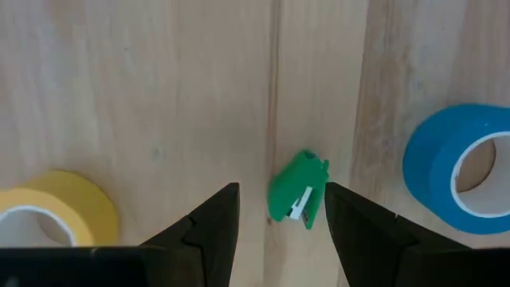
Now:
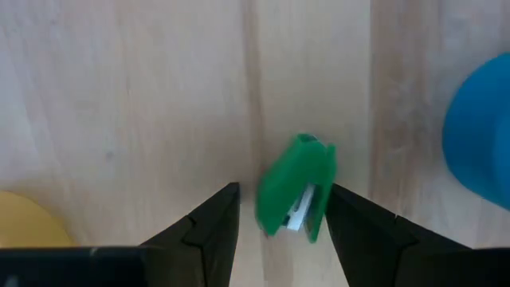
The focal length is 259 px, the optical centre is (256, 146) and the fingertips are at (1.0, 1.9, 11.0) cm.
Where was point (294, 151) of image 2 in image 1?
[300, 164]
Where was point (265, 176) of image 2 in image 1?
[275, 177]
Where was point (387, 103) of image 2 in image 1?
[366, 133]
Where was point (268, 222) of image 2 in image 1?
[275, 212]
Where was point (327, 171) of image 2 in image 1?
[322, 179]
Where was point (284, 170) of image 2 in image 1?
[292, 174]
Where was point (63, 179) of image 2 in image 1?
[115, 167]
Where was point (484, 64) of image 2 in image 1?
[438, 111]
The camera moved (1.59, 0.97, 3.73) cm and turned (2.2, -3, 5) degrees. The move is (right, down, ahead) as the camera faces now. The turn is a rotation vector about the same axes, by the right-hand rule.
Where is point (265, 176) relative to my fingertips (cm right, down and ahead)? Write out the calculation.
Same point in image 1: (275, 177)
Lens distortion: small
Corrected for the turn = (275, 177) rotated by (-2.2, 3, -5) degrees = (292, 185)
Disparity in x = 292 - 265 = 27 px
Pixels from centre = 292 - 256 = 36 px
Depth = (focal length * move right - pixels from centre * move ahead) / disparity = (259 * 1.59 - 36 * 3.73) / 27 = (411.81 - 134.28) / 27 = 277.53 / 27 = 10.3 cm
Right of the camera = (x - centre x) * depth / focal length = (265 - 256) * 10.3 / 259 = 0.4 cm
Down from the camera = (y - centre y) * depth / focal length = (176 - 146) * 10.3 / 259 = 1.2 cm
Offset = (right, down, depth) - fingertips = (0.4, 1.2, 10.3) - (1.0, 1.9, 11.0) = (-0.6, -0.7, -0.7) cm
Between the fingers? yes
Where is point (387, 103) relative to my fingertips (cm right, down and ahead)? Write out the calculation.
Same point in image 1: (366, 133)
Lens distortion: small
Corrected for the turn = (366, 133) rotated by (-2.2, 3, -5) degrees = (381, 132)
Disparity in y = 132 - 103 = 29 px
Pixels from centre = 132 - 146 = -14 px
Depth = (focal length * move down - pixels from centre * move ahead) / disparity = (259 * 0.97 - (-14) * 3.73) / 29 = (251.23 - (-52.22)) / 29 = 303.45 / 29 = 10.5 cm
Right of the camera = (x - centre x) * depth / focal length = (387 - 256) * 10.5 / 259 = 5.3 cm
Down from the camera = (y - centre y) * depth / focal length = (103 - 146) * 10.5 / 259 = -1.7 cm
Offset = (right, down, depth) - fingertips = (5.3, -1.7, 10.5) - (1.0, 1.9, 11.0) = (4.3, -3.6, -0.5) cm
Between the fingers? no
